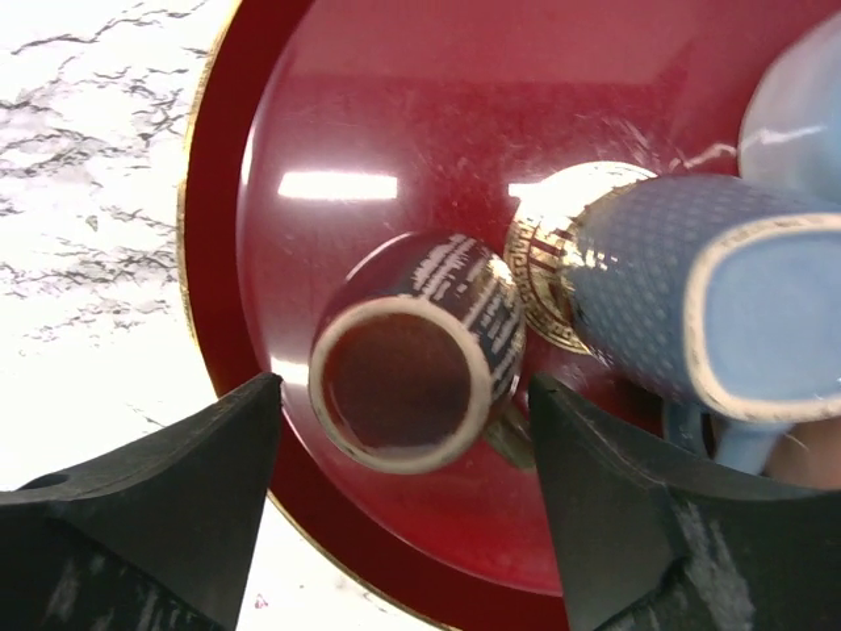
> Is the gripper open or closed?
The gripper is open.
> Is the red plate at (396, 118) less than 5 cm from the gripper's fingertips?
nope
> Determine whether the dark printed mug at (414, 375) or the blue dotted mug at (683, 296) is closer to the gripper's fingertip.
dark printed mug
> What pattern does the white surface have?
It has grey, marble-like veins.
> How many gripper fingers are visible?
Two fingers
